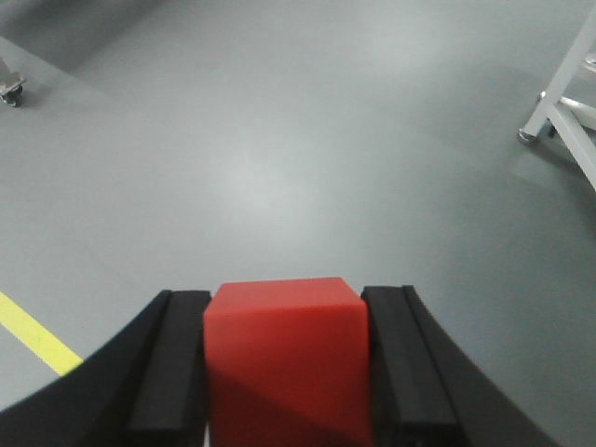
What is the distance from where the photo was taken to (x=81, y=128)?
4.956ft

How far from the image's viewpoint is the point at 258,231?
129.8 cm

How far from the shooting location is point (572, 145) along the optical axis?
1313mm

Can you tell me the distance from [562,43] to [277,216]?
131.1 cm

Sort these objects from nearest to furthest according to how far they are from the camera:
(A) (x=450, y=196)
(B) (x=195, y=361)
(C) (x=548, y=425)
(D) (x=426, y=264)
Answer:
1. (B) (x=195, y=361)
2. (C) (x=548, y=425)
3. (D) (x=426, y=264)
4. (A) (x=450, y=196)

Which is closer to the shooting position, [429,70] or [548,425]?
[548,425]

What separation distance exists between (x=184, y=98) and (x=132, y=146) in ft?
0.847

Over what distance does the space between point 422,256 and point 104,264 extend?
2.810 ft

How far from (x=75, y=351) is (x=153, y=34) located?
3.935 feet

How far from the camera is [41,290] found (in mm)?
1203

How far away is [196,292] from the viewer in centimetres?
11.9

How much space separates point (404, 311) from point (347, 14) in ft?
6.281

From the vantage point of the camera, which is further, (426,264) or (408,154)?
(408,154)

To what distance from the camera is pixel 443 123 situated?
5.030 feet

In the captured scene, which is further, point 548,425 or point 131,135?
point 131,135

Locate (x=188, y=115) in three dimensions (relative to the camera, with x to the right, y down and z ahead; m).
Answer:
(-0.330, -0.293, 1.542)

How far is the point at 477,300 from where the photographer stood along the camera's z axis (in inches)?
47.28

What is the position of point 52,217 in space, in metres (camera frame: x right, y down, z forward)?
(-0.667, 0.041, 1.321)

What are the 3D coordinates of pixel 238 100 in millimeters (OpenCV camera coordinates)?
(-167, -352, 1582)

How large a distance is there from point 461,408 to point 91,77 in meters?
1.789

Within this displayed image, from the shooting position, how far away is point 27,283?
3.980ft

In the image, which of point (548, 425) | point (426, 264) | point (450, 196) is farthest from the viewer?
point (450, 196)

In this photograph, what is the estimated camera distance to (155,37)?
5.801 ft
